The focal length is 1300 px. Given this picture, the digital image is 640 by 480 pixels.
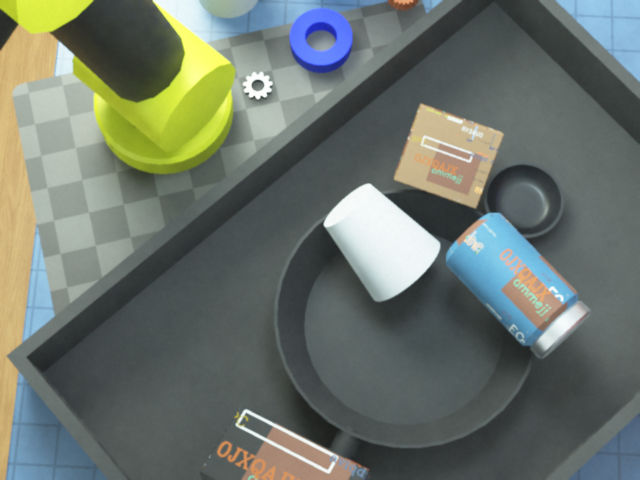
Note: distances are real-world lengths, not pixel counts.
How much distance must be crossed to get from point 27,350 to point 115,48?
0.295 m

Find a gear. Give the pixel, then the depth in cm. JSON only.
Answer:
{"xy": [261, 93], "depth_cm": 127.8}

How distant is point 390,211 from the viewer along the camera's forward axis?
1.155 m

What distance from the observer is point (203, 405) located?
1193mm

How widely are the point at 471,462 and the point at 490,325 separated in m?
0.128

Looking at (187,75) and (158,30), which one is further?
(187,75)

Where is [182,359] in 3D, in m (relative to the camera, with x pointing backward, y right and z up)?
(-1.206, -0.128, -0.111)

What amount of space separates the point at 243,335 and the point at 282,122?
0.217 metres

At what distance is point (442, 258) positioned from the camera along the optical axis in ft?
4.033

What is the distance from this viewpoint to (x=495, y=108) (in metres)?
1.278

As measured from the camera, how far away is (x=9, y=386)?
6.005 feet

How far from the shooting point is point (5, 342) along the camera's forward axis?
72.78 inches

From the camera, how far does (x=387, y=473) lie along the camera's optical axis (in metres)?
1.175

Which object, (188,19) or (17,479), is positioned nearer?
(17,479)

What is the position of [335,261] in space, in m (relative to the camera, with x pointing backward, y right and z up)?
(-1.229, 0.015, -0.020)

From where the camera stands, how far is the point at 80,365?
3.951 ft

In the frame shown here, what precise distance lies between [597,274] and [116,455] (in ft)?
1.570

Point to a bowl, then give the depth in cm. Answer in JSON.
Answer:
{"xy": [525, 197], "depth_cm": 124.7}

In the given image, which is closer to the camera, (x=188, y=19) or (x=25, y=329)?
(x=25, y=329)
